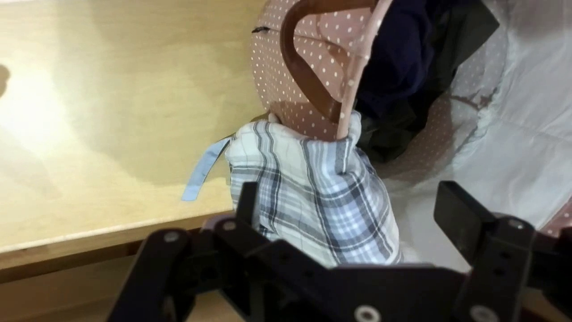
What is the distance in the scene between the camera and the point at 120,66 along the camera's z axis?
0.623m

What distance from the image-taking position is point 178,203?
2.430 ft

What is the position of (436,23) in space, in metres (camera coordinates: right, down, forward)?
(0.230, -0.213, 0.507)

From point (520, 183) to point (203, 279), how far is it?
17.49 inches

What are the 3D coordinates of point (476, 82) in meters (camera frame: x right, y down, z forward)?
(0.305, -0.128, 0.532)

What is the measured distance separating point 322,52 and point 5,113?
644 mm

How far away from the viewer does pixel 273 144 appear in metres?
0.386

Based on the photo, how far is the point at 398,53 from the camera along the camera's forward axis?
391 mm

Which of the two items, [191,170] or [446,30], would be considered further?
[191,170]

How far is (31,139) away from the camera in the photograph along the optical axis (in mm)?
634

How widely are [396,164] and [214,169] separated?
386mm

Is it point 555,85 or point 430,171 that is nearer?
point 555,85

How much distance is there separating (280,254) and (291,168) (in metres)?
0.251

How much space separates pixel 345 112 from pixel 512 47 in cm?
36.6

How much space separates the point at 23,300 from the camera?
2.968 feet

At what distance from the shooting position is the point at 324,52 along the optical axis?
0.282 metres

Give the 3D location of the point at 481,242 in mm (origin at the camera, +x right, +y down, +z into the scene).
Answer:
(75, 31, 127)

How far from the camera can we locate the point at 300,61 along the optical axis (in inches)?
12.28

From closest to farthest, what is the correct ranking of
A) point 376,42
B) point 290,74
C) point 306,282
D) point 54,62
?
point 306,282 < point 290,74 < point 376,42 < point 54,62

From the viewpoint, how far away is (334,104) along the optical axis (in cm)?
27.2

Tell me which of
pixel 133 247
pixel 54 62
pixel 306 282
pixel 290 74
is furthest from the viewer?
pixel 133 247

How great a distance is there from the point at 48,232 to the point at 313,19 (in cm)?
73.0
